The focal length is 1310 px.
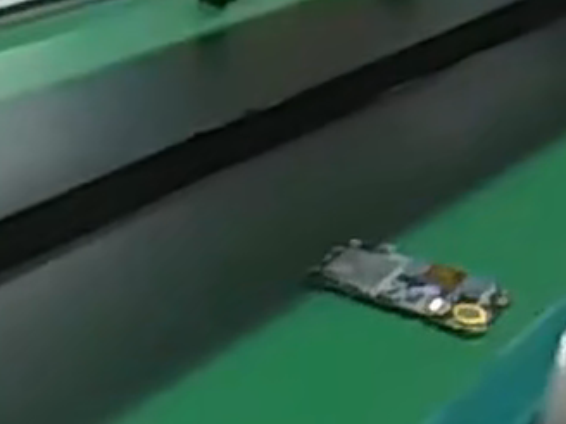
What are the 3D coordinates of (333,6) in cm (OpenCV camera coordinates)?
(6.0, -23.9, 153.7)

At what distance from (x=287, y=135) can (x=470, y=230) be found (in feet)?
0.595

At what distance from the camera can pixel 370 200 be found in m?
1.033

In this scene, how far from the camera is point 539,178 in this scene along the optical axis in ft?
3.559

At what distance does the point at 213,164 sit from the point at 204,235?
8.2cm

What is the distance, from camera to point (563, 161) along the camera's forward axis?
1124mm

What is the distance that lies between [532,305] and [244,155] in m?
0.300

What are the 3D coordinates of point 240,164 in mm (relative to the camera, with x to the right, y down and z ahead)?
(-32, -37, 1026)

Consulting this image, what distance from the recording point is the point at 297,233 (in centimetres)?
97.0

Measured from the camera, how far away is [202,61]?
55.29 inches

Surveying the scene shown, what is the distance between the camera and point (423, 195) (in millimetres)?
1064

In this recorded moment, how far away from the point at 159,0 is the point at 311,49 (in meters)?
0.249

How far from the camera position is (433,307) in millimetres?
825

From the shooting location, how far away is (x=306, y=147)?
1.076 metres

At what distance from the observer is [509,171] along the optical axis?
110.8 centimetres

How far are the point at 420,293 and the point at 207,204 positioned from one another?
0.649 feet

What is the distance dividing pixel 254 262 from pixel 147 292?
0.080 meters

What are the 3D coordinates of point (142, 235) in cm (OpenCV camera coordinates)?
(-9.8, 1.7, 93.3)
